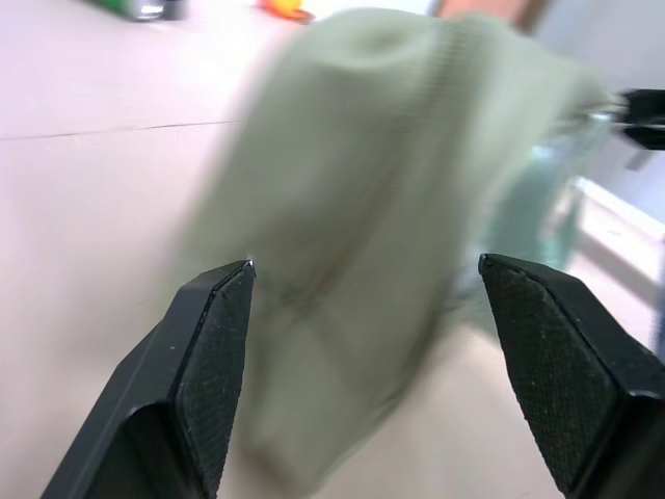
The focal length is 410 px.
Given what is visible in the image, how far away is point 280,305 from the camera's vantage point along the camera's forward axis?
0.116 metres

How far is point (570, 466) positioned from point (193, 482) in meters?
0.060

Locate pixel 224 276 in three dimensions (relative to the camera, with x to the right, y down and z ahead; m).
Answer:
(-0.023, 0.005, 0.086)

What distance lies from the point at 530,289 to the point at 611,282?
16.65 inches

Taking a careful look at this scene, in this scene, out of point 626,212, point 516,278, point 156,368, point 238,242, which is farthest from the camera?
point 626,212

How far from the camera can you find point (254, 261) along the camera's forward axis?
112mm

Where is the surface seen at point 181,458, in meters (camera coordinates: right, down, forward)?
(-0.023, 0.031, 0.061)

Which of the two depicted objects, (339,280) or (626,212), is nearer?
(339,280)

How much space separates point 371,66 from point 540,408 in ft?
0.264

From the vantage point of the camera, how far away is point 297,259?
110 mm

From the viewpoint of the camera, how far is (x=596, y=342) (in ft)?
0.207

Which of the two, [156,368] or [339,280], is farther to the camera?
[339,280]

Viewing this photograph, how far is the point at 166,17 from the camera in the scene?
1.652 ft

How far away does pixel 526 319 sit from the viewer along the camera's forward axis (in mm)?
80

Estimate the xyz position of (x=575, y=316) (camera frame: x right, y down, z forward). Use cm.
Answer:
(4.0, 1.1, 6.9)

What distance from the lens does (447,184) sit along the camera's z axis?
9.7 centimetres

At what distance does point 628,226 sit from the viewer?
23.82 inches

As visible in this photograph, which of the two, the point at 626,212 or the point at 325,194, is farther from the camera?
the point at 626,212

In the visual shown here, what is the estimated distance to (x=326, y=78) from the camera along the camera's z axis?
9.7cm

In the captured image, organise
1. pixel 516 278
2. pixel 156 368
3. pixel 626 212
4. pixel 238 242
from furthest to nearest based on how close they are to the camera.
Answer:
1. pixel 626 212
2. pixel 238 242
3. pixel 516 278
4. pixel 156 368

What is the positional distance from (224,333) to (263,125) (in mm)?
52

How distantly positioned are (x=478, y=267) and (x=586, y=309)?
3.4 cm
